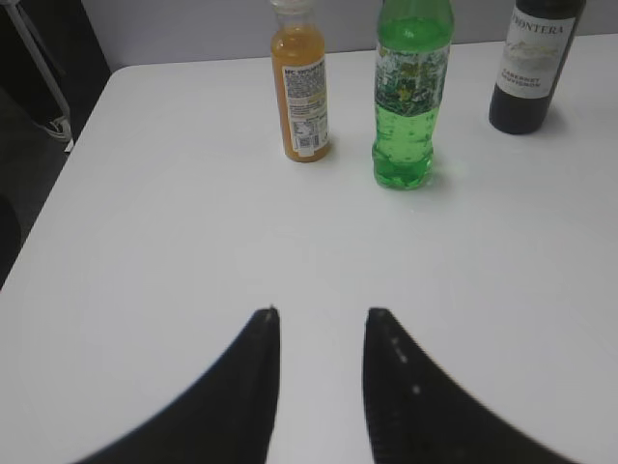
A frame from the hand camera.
Prompt: Please report the distance between the lens and the spot at pixel (467, 194). Give it in inches. A rough figure will do.
Response: 18 inches, roughly.

Prompt: i need the depth for the spot at pixel (269, 257)
Give it in inches. A rough figure will do.
Response: The camera is 17 inches from the spot at pixel (269, 257).

Prompt: Camera-to-spot at pixel (48, 276) range (inches)? A rough figure will do.
Response: It's about 17 inches away.

Prompt: Work out how far the spot at pixel (480, 399) is from the camera's viewpoint. Give it in inches. A rough figure will do.
Response: About 13 inches.

Prompt: How far is the spot at pixel (269, 257) to the spot at pixel (467, 194) (inches)? A rough figure will do.
Response: Close to 8 inches.

Prompt: Roughly how far is the spot at pixel (445, 184) from the spot at pixel (485, 94) in the actual scene (inches)? A rough figure will do.
Response: I get 7 inches.

